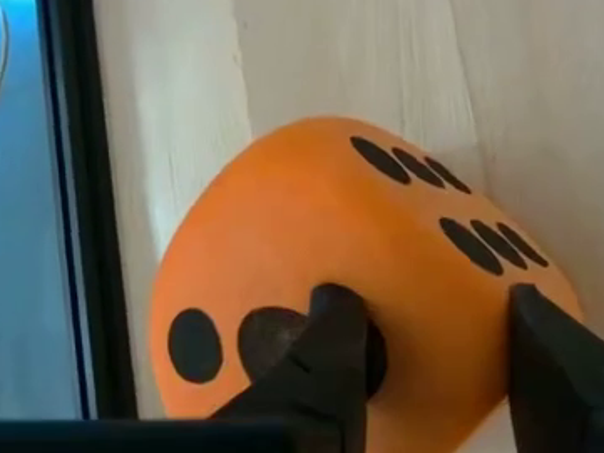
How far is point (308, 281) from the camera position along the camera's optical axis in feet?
0.338

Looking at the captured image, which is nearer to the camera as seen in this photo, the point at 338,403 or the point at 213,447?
the point at 213,447

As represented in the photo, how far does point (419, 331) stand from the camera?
0.093m

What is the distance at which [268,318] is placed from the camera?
10.8cm

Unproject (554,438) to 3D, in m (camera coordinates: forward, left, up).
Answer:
(0.068, -0.033, -0.028)

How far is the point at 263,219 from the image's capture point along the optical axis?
0.108 meters

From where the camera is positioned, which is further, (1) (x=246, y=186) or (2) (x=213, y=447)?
(1) (x=246, y=186)

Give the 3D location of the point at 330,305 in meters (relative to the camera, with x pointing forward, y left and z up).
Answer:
(0.096, -0.005, -0.014)

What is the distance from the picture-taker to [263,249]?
0.108 metres

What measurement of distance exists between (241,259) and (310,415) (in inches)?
2.13

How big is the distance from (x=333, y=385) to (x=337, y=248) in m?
0.036

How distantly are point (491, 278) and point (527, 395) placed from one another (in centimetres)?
2.8

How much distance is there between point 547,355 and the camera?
75 mm

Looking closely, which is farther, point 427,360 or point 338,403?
point 427,360

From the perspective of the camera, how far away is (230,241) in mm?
113

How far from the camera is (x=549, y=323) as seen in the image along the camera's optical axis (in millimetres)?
83

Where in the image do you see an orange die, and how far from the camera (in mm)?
[313, 221], 102 mm
